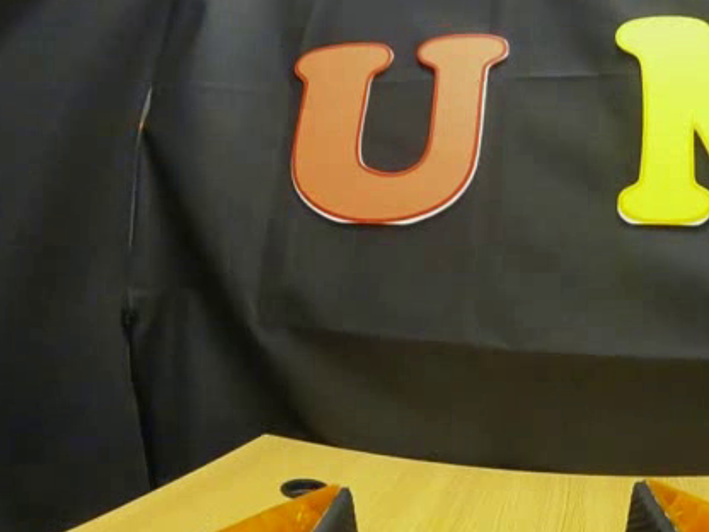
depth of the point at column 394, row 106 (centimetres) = 66.4
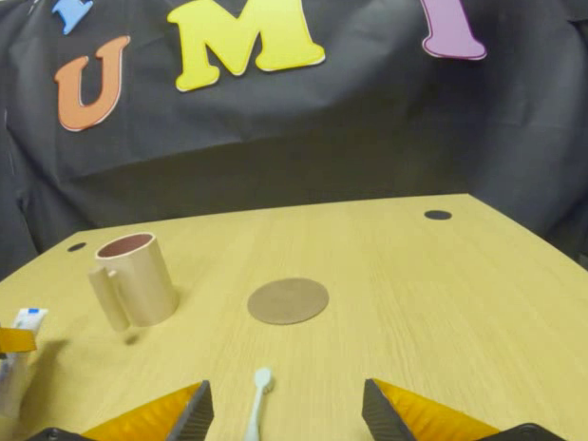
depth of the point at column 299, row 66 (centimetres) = 57.2
